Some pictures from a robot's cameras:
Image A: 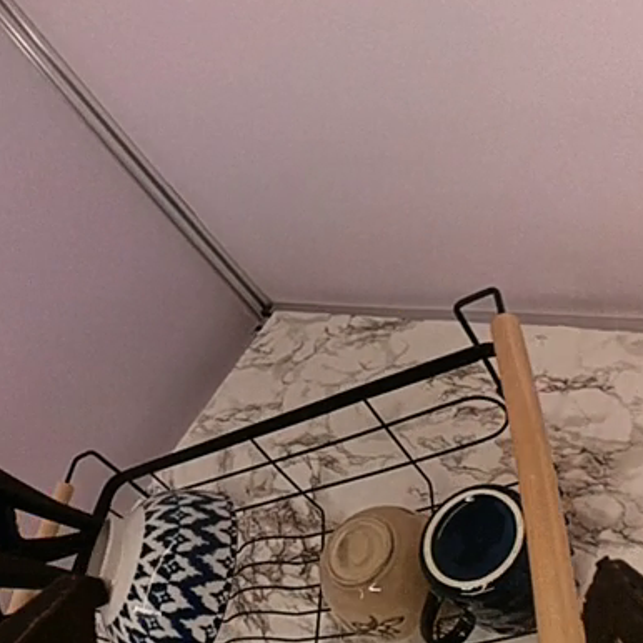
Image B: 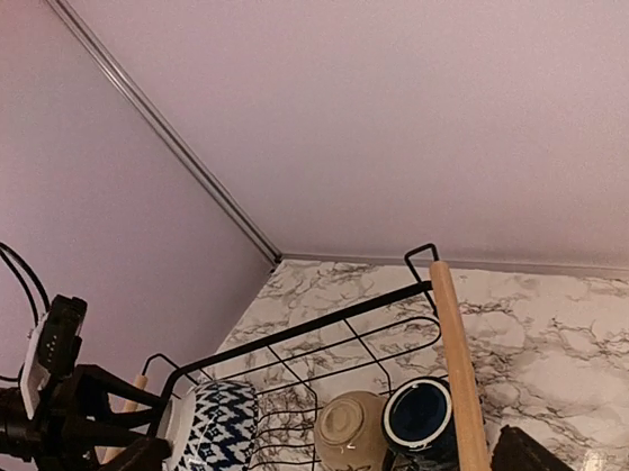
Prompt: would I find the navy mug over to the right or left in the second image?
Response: Right

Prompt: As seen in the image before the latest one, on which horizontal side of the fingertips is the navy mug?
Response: Right

